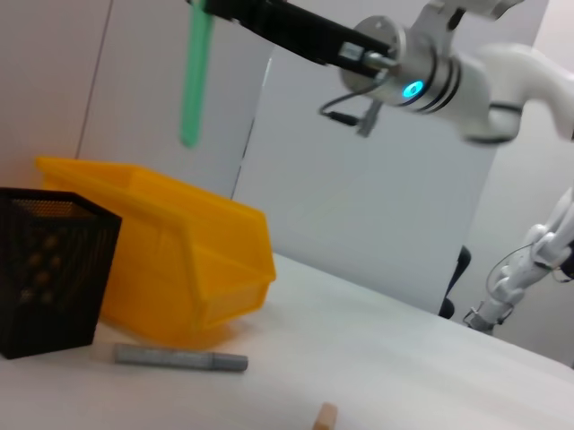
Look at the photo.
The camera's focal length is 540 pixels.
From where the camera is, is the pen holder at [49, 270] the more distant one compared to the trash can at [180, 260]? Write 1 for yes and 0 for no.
0
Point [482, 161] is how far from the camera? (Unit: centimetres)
86.1 centimetres.
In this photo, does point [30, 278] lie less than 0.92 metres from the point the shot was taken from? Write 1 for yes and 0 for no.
1
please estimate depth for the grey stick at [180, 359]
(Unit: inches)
17.8 inches.
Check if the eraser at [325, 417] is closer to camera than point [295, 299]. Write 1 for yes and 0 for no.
1
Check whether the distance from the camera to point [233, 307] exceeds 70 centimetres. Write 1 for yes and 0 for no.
0
